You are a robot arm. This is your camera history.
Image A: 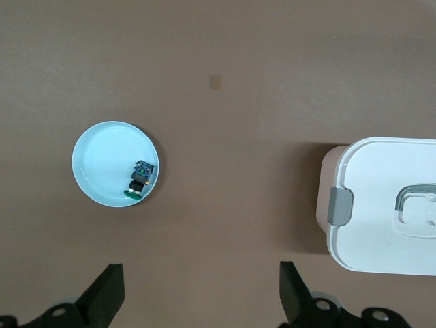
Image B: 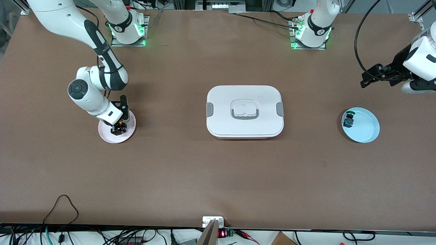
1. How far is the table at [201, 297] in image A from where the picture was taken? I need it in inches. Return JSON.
{"estimate_in": 24.6}
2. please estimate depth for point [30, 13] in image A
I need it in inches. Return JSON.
{"estimate_in": 21.0}
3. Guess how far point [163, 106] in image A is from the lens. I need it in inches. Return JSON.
{"estimate_in": 22.1}
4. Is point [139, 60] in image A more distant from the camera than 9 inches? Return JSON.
{"estimate": true}
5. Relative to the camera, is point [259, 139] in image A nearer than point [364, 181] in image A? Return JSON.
{"estimate": false}
